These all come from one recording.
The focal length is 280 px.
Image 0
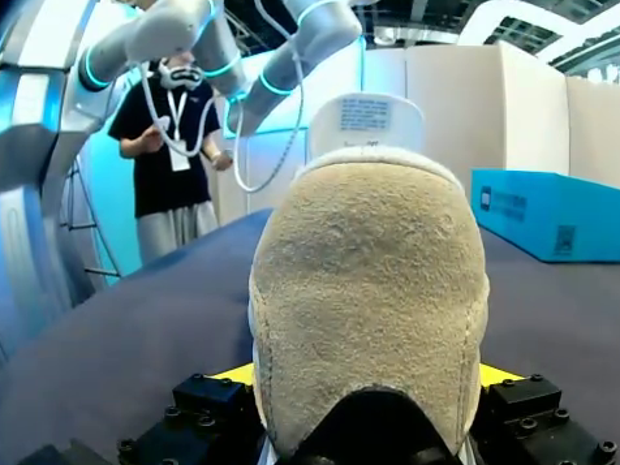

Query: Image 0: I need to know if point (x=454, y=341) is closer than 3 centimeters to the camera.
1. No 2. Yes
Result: 1
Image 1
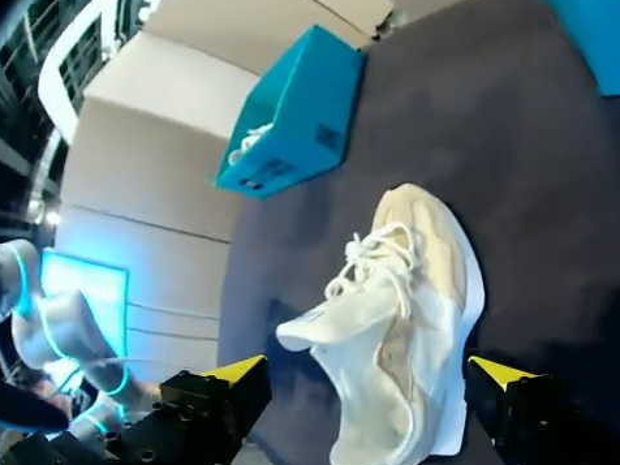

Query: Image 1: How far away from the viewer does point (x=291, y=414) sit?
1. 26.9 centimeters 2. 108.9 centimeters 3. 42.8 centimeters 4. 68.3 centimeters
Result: 3
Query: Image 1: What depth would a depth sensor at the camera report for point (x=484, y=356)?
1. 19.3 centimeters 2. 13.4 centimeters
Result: 1
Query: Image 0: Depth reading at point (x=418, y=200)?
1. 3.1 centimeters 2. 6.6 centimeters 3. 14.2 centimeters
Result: 2
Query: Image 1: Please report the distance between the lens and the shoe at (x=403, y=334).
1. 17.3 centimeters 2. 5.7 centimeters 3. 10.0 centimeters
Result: 1
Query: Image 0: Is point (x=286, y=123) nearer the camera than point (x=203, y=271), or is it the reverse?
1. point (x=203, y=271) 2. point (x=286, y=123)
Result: 1
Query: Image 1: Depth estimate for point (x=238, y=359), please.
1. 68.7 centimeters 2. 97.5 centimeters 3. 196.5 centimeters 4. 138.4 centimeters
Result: 1
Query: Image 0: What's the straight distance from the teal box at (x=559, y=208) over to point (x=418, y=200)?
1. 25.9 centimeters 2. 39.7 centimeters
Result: 2
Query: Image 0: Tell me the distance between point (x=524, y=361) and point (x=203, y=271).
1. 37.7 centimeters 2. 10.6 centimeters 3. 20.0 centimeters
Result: 1
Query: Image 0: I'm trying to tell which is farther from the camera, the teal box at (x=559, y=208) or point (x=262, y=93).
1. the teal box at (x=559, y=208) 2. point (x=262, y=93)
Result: 2
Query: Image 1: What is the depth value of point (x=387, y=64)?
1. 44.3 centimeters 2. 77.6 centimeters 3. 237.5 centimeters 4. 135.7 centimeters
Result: 1
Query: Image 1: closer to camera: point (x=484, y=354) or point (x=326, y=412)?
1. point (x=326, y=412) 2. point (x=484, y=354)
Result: 2
